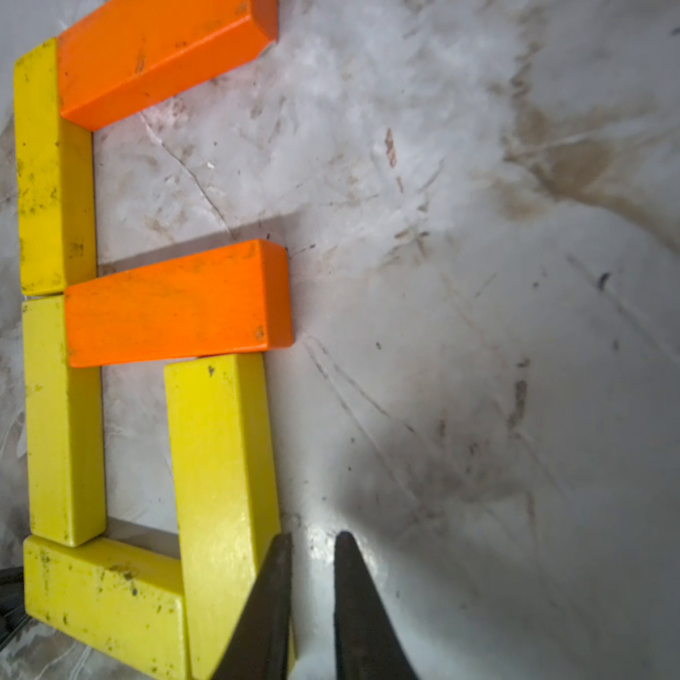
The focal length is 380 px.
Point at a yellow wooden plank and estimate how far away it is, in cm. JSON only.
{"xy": [66, 466], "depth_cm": 14.3}
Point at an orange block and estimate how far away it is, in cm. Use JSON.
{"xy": [137, 50], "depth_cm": 12.4}
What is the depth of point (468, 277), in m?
0.093
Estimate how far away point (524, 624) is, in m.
0.088
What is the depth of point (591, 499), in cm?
8.2
